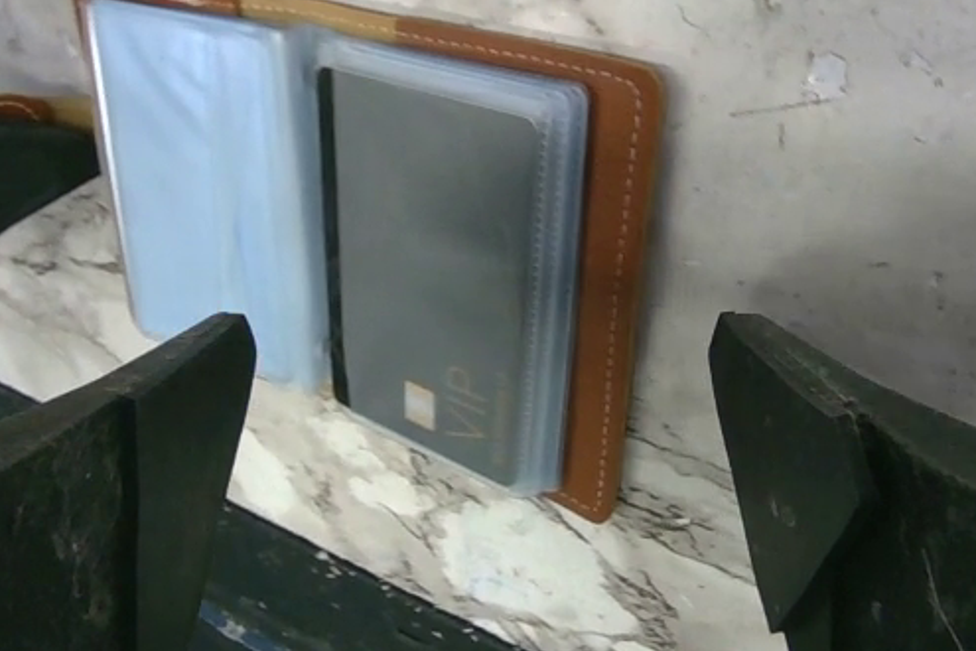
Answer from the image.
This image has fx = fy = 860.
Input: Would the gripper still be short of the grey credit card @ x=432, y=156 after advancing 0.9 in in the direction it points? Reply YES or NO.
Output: YES
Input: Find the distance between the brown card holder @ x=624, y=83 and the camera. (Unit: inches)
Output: 5.9 in
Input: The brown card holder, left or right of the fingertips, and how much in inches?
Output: 1.0 in right
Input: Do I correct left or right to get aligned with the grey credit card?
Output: left
